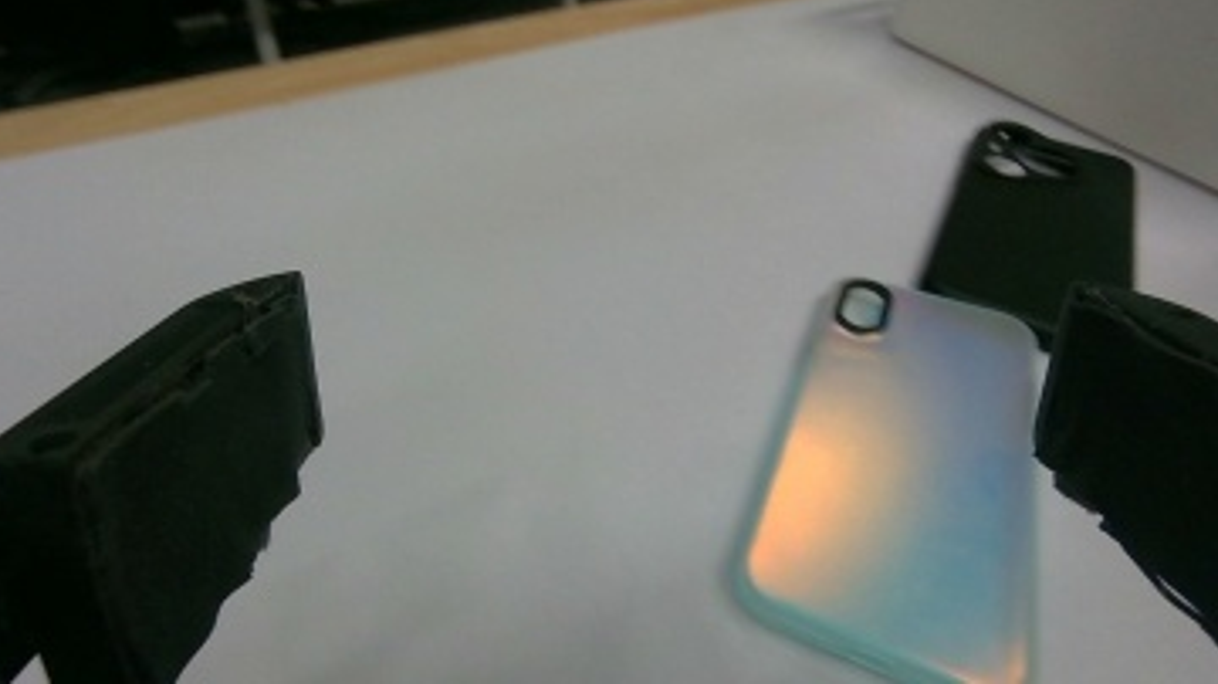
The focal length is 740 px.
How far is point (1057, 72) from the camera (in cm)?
40.6
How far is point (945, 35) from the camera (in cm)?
45.7
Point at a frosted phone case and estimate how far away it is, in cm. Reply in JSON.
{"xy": [884, 567], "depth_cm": 20.5}
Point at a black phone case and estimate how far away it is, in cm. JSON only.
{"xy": [1033, 231], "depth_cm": 31.7}
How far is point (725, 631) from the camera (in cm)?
19.0
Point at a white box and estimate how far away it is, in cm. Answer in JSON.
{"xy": [1118, 8], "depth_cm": 36.9}
